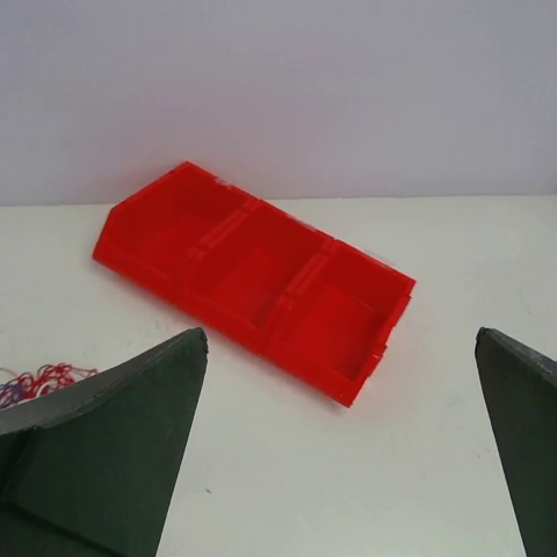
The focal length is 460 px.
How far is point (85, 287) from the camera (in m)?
0.55
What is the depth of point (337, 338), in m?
0.59
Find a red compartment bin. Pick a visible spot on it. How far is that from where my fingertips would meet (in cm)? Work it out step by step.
Where the fingertips would meet: at (339, 338), depth ≈ 14.9 cm
Red compartment bin: at (291, 293), depth ≈ 52.3 cm
Ahead = object depth - fingertip depth = 52.3 - 14.9 = 37.4 cm
Right of the fingertips ≈ -5.9 cm
Down from the fingertips ≈ -0.9 cm
Straight-line distance = sqrt(ahead^2 + right^2 + down^2) = sqrt(37.4^2 + (-5.9)^2 + (-0.9)^2) = 37.9 cm
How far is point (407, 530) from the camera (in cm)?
45.7
